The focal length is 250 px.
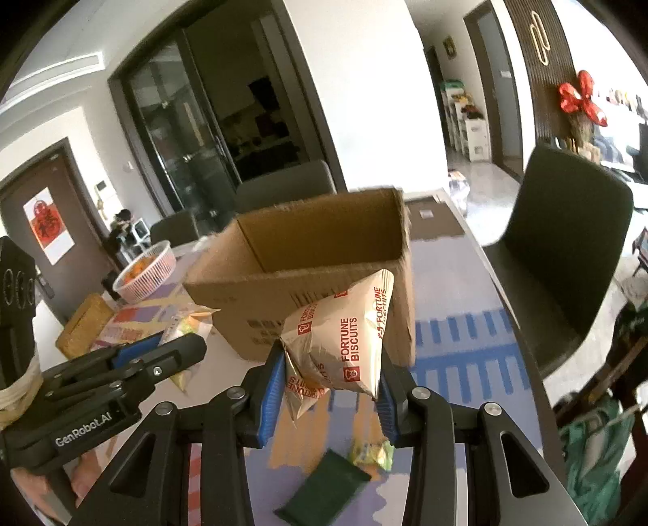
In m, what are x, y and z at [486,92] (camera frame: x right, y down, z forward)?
(1.989, -2.333, 1.986)

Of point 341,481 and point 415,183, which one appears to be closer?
point 341,481

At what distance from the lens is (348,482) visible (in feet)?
0.547

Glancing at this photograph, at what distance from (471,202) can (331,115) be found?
150.9 centimetres

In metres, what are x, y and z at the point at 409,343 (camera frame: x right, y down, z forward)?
(0.076, 0.061, 0.220)

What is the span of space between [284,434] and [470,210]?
2.160m

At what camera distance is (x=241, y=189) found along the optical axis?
2.724 feet

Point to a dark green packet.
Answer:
[324,489]

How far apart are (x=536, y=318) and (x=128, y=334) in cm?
102.0

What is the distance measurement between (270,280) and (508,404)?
0.849ft

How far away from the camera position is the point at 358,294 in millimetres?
106

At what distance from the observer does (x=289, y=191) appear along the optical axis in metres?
0.787

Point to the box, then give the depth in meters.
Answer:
(324, 278), 0.183 meters

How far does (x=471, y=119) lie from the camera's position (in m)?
2.362

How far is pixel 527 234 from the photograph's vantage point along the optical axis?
1.729 ft

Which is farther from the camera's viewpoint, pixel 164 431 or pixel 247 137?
pixel 247 137

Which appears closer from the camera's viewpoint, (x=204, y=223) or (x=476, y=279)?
(x=476, y=279)

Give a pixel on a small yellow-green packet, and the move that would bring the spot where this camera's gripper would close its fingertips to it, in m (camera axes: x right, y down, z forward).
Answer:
(373, 452), offset (0.039, 0.119, 0.051)

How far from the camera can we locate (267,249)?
1.201ft

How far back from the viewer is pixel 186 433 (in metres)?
0.060
